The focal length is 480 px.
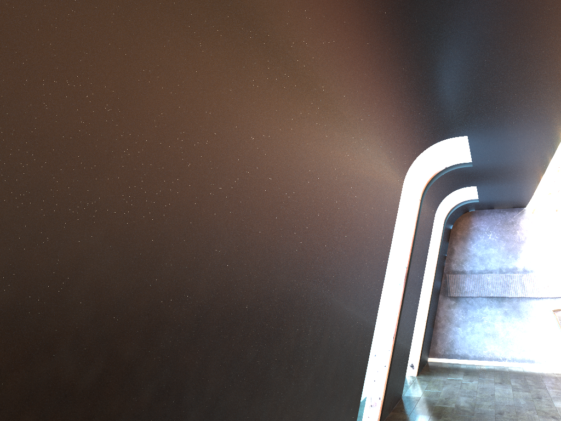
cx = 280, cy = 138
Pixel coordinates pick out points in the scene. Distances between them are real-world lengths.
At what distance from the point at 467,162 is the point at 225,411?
4854 millimetres

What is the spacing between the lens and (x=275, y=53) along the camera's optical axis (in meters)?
1.99

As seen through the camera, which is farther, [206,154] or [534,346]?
[534,346]

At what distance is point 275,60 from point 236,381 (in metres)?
1.40

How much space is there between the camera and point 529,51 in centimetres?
296

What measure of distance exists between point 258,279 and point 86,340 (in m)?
0.98

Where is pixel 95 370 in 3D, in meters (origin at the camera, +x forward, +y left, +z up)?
(1.32, 0.51, -0.64)

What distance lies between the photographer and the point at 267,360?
2371 millimetres

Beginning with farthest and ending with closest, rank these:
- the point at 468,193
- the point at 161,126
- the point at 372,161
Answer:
the point at 468,193
the point at 372,161
the point at 161,126

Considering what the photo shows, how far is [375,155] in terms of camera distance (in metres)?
3.69

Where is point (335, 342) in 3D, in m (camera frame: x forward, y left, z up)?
(3.43, -0.39, -1.46)

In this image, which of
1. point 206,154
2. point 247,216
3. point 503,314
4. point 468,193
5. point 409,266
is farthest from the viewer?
point 503,314

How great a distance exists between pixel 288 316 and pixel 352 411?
91.1 inches

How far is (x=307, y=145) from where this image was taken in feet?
8.02

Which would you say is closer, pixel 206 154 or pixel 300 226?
pixel 206 154

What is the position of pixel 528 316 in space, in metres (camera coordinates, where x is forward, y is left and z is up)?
(9.49, -4.91, -3.52)

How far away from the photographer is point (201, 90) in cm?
157

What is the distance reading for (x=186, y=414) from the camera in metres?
1.77

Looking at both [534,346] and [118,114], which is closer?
[118,114]

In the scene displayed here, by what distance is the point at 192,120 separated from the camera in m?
1.55

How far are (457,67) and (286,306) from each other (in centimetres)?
189

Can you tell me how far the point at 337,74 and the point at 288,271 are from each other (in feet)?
3.52

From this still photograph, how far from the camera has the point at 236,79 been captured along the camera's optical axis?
1.75m
